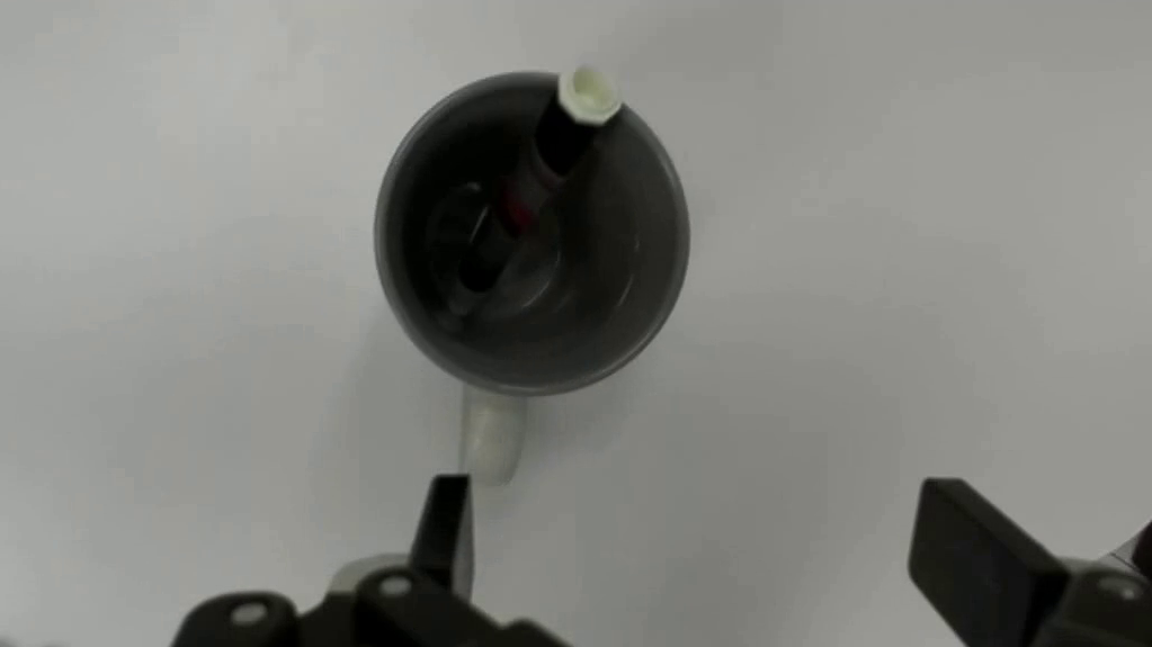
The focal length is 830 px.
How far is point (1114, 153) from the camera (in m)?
0.388
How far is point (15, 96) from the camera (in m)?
0.306
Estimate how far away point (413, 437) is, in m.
0.355
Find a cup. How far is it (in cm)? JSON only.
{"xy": [587, 311], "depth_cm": 28.6}
